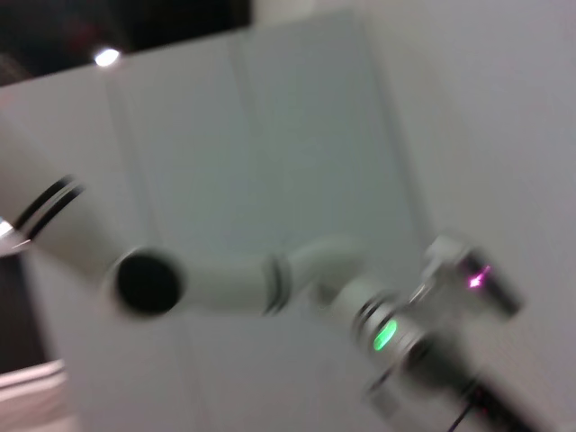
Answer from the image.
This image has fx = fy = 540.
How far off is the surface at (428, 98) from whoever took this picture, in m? approximately 1.17 m
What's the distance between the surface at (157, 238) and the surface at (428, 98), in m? approximately 0.75 m
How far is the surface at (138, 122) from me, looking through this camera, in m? approximately 1.43 m
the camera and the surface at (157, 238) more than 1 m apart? yes
